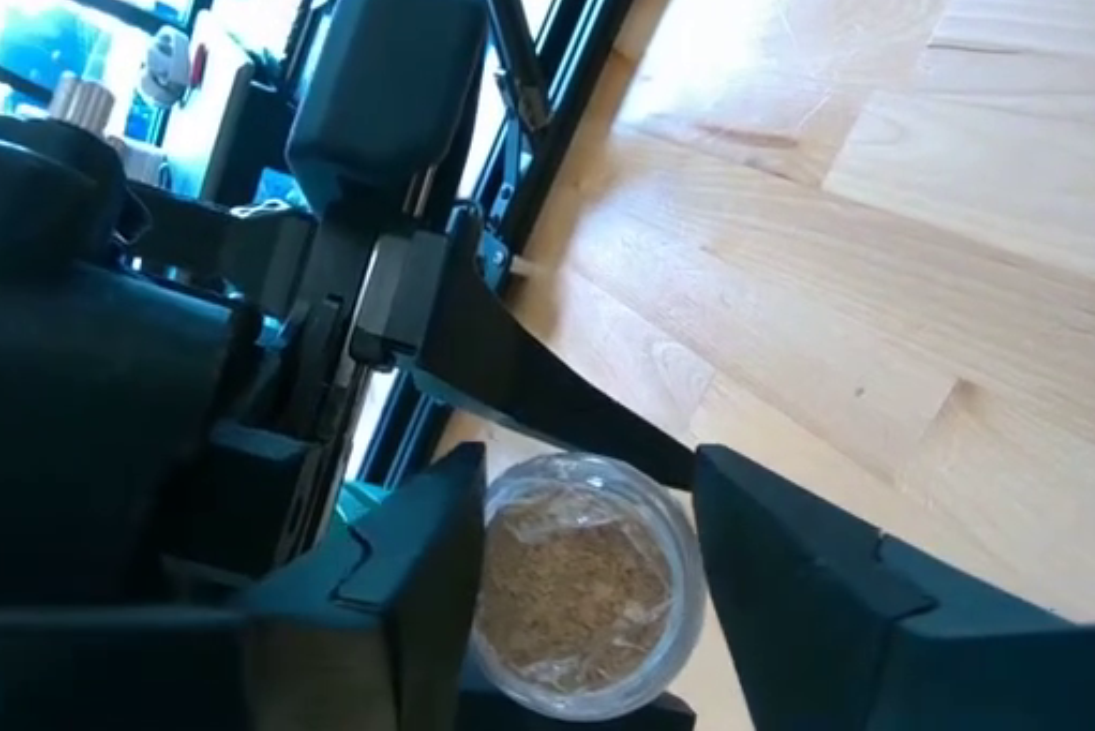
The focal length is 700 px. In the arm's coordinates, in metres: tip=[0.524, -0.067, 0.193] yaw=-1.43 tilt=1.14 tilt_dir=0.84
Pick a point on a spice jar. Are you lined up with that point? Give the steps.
Spice jar: pixel (588, 624)
Going straight down, the gripper lands at: (1068, 562)
Error right in the image: about -0.001 m
Error up in the image: about -0.022 m
Image right, in the arm's axes = (cos(yaw), sin(yaw)) = (cos(-1.43), sin(-1.43)) = (0.140, -0.990)
Image up, in the arm's axes = (-sin(yaw), cos(yaw)) = (0.990, 0.140)
Move = error right * image right + error up * image up = -0.001 * (0.140, -0.990) + (-0.022) * (0.990, 0.140) = (-0.022, -0.002) m
Target = tip + move = (0.524, -0.067) + (-0.022, -0.002) = (0.502, -0.069) m
Distance to move = sqrt((-0.022)^2 + (-0.002)^2) = 0.022 m
Lined up (within 0.02 m)? 0.022 >= 0.02, so no
